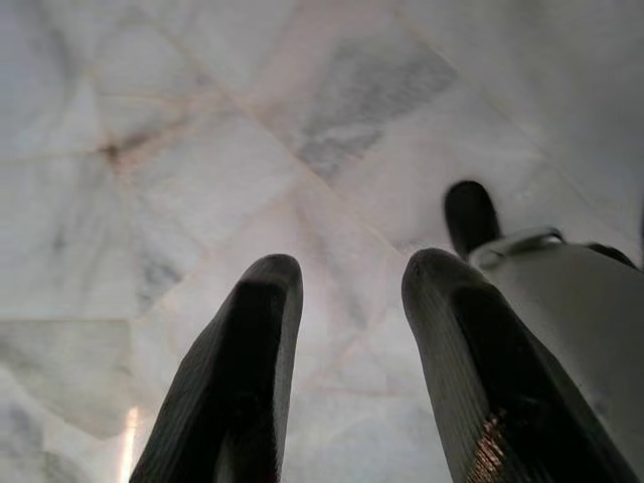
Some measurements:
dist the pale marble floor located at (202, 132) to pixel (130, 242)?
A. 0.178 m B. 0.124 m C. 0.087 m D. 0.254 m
D. 0.254 m
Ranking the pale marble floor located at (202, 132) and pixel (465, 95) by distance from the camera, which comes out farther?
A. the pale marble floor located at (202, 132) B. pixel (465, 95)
A. the pale marble floor located at (202, 132)
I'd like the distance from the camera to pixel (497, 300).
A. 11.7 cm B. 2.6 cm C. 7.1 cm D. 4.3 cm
C. 7.1 cm
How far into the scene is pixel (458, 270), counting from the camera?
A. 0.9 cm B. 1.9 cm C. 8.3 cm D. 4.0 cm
C. 8.3 cm
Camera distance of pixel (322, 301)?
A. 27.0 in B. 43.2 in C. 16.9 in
A. 27.0 in
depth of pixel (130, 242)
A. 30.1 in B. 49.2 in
A. 30.1 in
